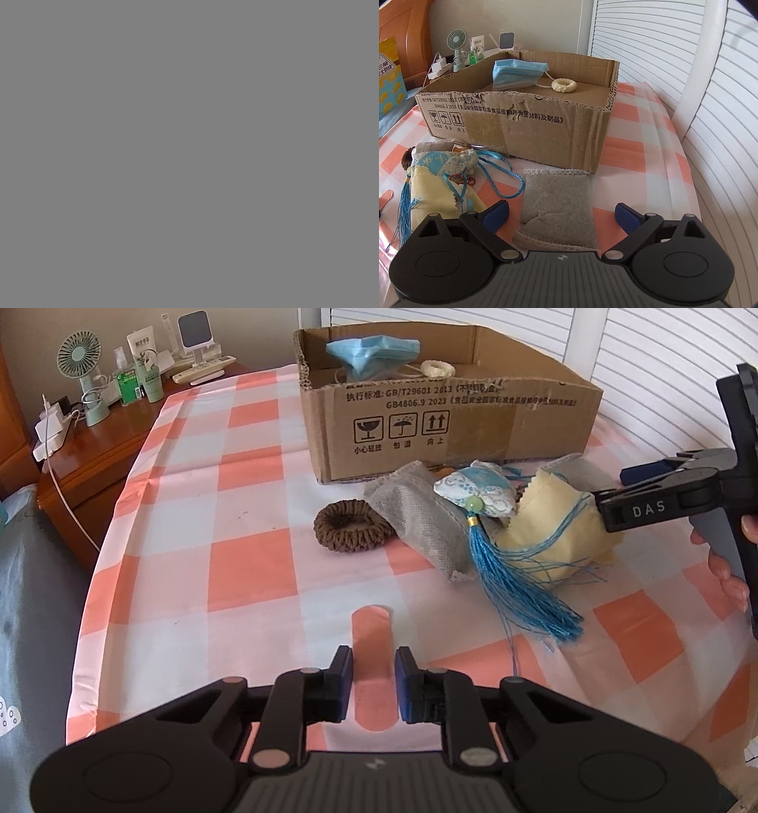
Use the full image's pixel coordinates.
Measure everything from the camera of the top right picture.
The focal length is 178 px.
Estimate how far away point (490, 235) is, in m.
0.069
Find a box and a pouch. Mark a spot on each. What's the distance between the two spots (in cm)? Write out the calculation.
Box: at (526, 123), depth: about 15.5 cm
Pouch: at (556, 213), depth: about 14.5 cm
Offset across the image: about 8.3 cm
Depth offset = 15.5 - 14.5 = 1.0 cm
Straight-line distance = sqrt(offset across the image^2 + depth offset^2) = sqrt(8.3^2 + 1.0^2) = 8.4 cm
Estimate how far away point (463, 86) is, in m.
0.258
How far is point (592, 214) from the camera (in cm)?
15.1
